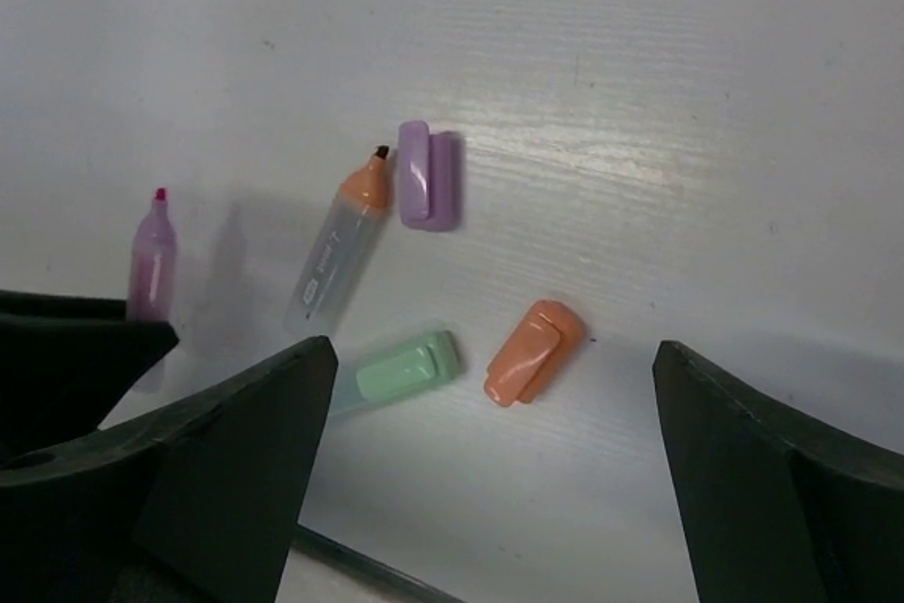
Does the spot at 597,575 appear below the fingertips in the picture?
yep

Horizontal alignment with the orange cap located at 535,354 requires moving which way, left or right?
right

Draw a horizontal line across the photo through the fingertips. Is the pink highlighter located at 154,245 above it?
yep

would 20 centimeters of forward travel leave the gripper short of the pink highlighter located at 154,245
nope

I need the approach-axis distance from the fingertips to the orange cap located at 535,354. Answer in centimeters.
approx. 5.2 centimeters

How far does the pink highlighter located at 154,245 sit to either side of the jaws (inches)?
left 6.9 inches

